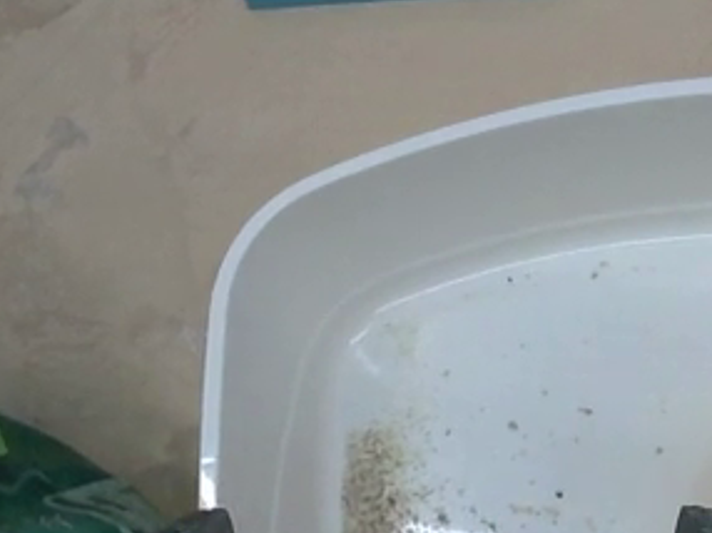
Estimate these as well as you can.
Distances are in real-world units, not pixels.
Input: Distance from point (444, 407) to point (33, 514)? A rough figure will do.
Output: 18 centimeters
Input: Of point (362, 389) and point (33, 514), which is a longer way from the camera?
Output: point (362, 389)
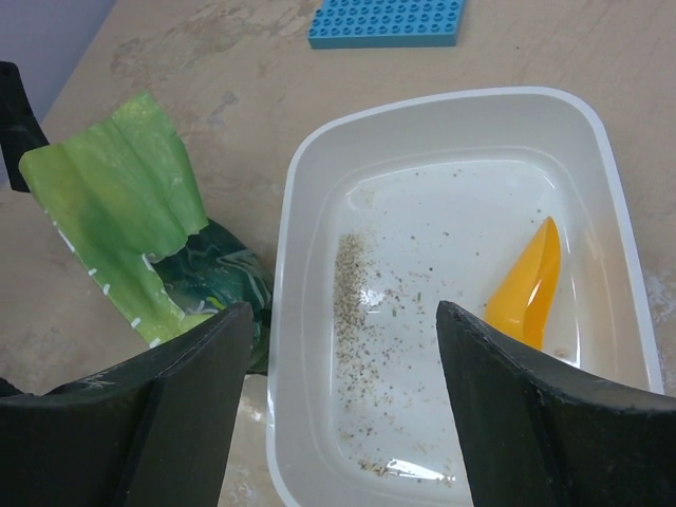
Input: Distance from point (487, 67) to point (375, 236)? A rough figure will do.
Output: 23 centimeters
